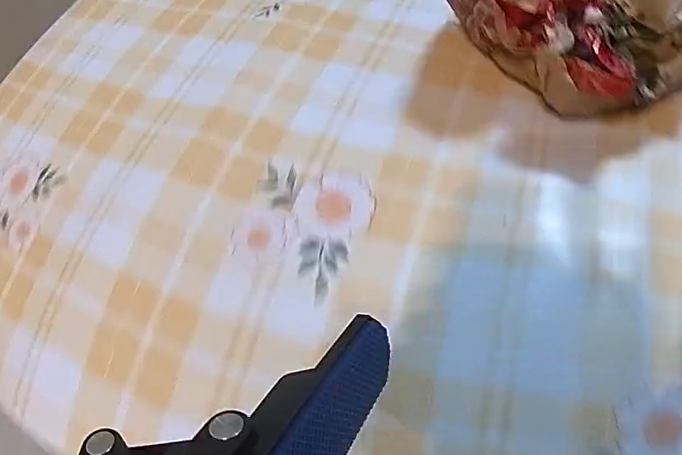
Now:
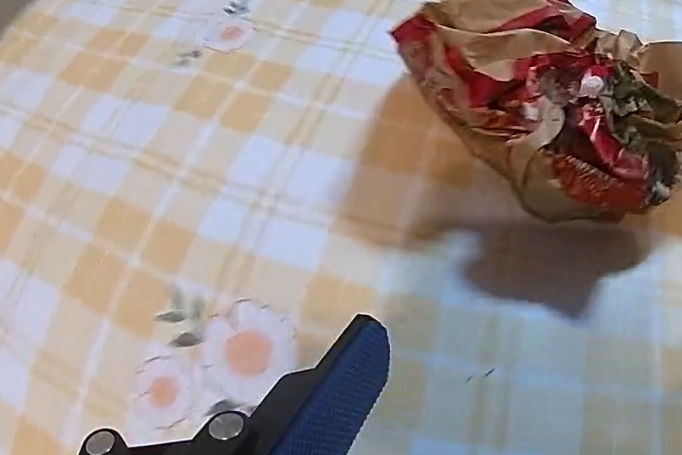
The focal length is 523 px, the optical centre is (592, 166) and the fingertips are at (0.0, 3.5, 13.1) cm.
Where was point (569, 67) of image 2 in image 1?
[577, 8]
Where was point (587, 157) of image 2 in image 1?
[591, 60]
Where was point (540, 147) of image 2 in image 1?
[557, 53]
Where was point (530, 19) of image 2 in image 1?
out of view
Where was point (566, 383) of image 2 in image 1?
[577, 229]
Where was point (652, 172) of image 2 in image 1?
[639, 77]
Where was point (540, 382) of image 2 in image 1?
[557, 228]
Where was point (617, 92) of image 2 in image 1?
[613, 21]
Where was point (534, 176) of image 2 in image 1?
[553, 75]
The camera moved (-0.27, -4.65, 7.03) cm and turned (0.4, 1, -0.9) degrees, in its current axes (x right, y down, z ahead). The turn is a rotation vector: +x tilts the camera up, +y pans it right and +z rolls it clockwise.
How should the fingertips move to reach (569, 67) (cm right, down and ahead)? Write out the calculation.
In image 1: (577, 8)
Lens distortion: too large to triangulate
Estimated depth ≈ 20.4 cm
Right of the camera = (x - centre x) * depth / focal length = (569 - 592) * 20.4 / 523 = -0.9 cm
Down from the camera = (y - centre y) * depth / focal length = (67 - 166) * 20.4 / 523 = -3.9 cm
Offset = (right, down, depth) - fingertips = (-0.9, -3.9, 20.4) - (0.0, 3.5, 13.1) = (-0.9, -7.4, 7.3) cm
If I closed now, would that point be between the fingertips? no
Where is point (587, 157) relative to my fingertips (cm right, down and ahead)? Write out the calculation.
In image 1: (591, 60)
Lens distortion: small
With the camera's turn undone = (591, 60) rotated by (-0.4, -1, 0.9) degrees = (584, 64)
Disparity in y = 64 - 157 = -93 px
Pixels from centre = 64 - 166 = -102 px
Depth = (focal length * move down - pixels from centre * move ahead) / disparity = (523 * (-4.65) - (-102) * 7.03) / (-93) = (-2431.95 - (-717.06)) / (-93) = -1714.89 / (-93) = 18.4 cm
Right of the camera = (x - centre x) * depth / focal length = (587 - 592) * 18.4 / 523 = -0.2 cm
Down from the camera = (y - centre y) * depth / focal length = (157 - 166) * 18.4 / 523 = -0.3 cm
Offset = (right, down, depth) - fingertips = (-0.2, -0.3, 18.4) - (0.0, 3.5, 13.1) = (-0.2, -3.8, 5.3) cm
If I closed now, would that point be between the fingertips? no
